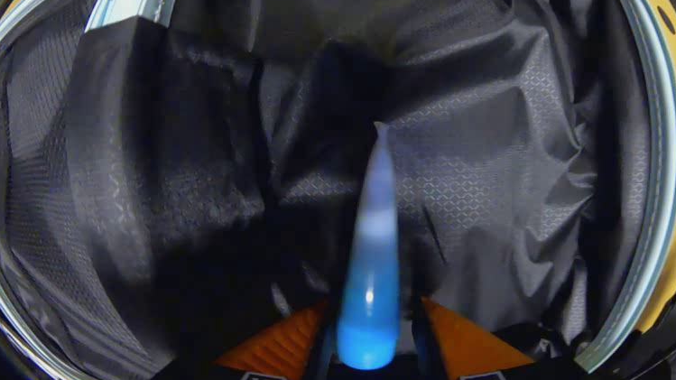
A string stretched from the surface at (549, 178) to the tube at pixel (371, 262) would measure 12.2 centimetres.
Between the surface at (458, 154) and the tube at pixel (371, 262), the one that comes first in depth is the tube at pixel (371, 262).
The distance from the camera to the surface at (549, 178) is 13.8 centimetres.
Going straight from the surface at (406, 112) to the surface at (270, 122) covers 6.7 centimetres.
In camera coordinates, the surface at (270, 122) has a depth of 13.7 centimetres.
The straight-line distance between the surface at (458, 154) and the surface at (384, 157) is 4.4 centimetres.
